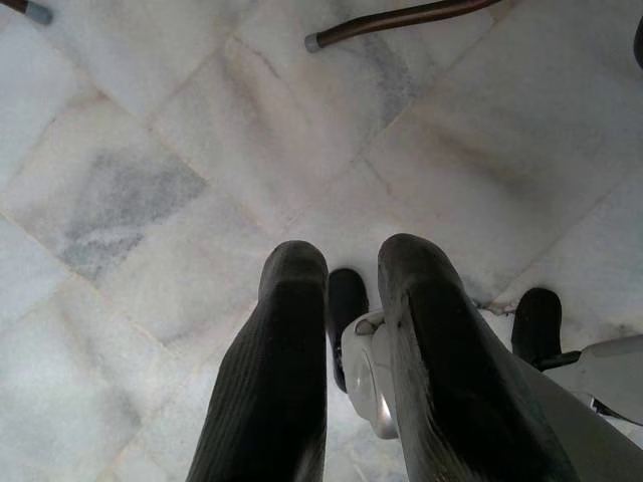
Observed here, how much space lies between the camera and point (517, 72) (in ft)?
2.148

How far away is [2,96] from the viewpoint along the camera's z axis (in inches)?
25.42

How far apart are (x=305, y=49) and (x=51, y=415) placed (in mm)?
723

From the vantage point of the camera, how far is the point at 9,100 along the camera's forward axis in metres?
0.646

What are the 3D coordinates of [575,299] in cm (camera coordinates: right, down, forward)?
(40.8, 9.8, 66.0)

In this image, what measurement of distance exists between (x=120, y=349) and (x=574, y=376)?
642 mm

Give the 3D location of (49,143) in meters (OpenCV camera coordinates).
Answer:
(-0.441, -0.155, 0.649)

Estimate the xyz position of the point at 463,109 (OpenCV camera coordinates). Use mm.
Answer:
(223, -209, 655)

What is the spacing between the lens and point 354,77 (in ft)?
2.140

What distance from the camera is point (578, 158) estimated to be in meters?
0.657

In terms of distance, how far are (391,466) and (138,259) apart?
0.530 m

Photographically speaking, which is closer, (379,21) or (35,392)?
(379,21)

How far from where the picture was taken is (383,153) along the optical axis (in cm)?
65.5

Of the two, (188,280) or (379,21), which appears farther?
(188,280)

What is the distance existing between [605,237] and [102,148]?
32.45 inches

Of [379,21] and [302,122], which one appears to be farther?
[302,122]

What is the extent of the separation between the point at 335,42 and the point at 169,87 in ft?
0.893

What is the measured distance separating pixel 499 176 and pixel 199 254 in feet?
1.642

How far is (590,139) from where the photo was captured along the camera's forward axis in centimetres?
65.7

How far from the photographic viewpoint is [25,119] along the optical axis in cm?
64.7

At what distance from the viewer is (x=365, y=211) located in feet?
2.154
